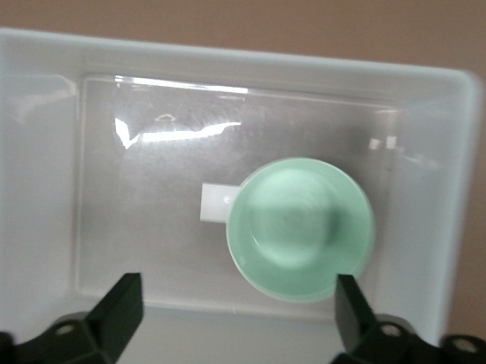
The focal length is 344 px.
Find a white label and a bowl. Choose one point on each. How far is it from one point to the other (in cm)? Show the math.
White label: at (212, 203), depth ≈ 32.6 cm
Bowl: at (300, 226), depth ≈ 33.0 cm
Gap in the image plane ≈ 8.7 cm
Depth gap = 33.0 − 32.6 = 0.4 cm
Distance = √(gap in the image plane² + depth gap²) = √(8.7² + 0.4²) = 8.7 cm
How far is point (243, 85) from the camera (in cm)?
31.3
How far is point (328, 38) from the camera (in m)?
0.312
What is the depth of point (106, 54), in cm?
24.2
